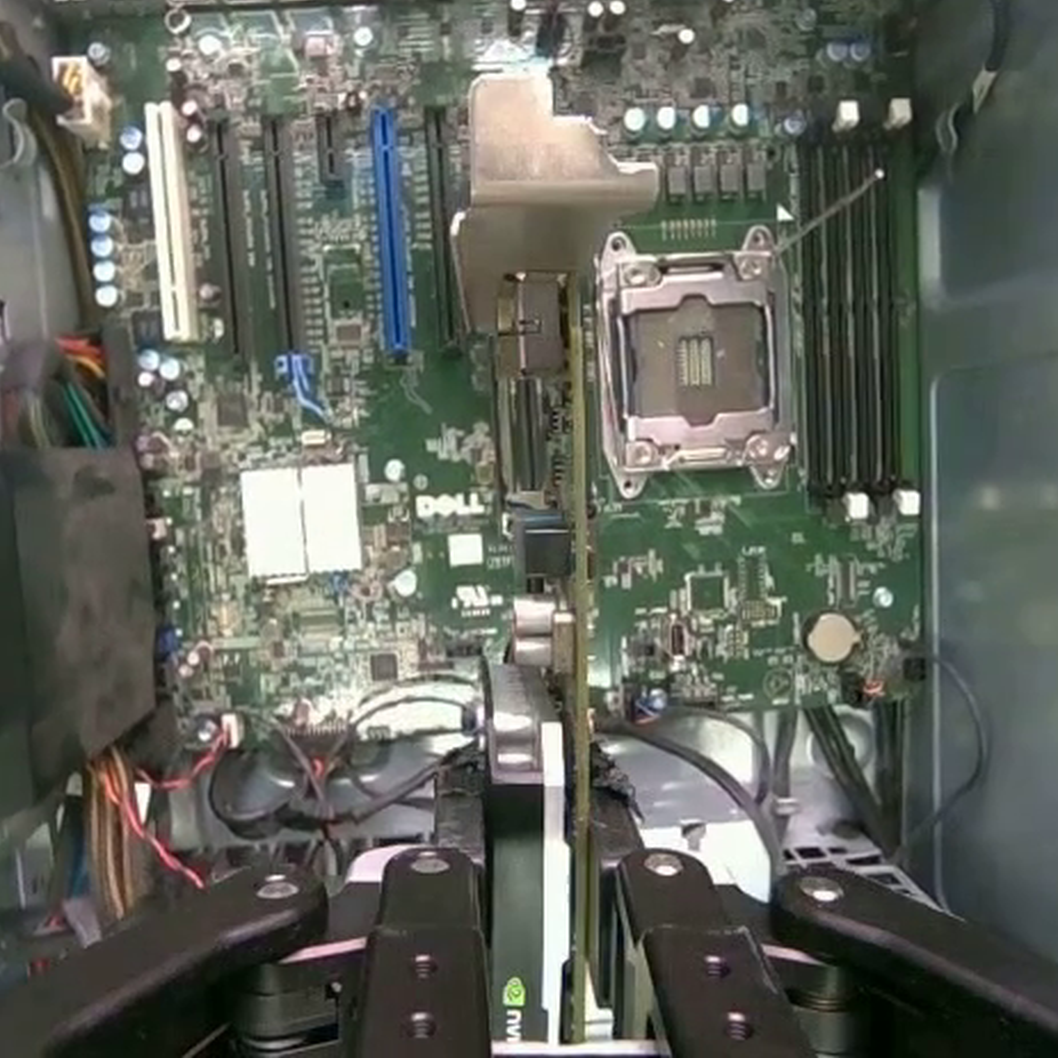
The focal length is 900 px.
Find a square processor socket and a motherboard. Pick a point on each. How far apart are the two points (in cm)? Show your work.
Square processor socket: at (695, 348), depth ≈ 35.3 cm
Motherboard: at (355, 474), depth ≈ 35.2 cm
Difference in the image plane ≈ 14.2 cm
Depth difference = 35.3 - 35.2 = 0.1 cm
Total distance = sqrt(difference in the image plane^2 + depth difference^2) = sqrt(14.2^2 + 0.1^2) = 14.2 cm
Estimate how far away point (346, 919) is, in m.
0.10
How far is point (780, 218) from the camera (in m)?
0.35
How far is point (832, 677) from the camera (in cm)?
36.9
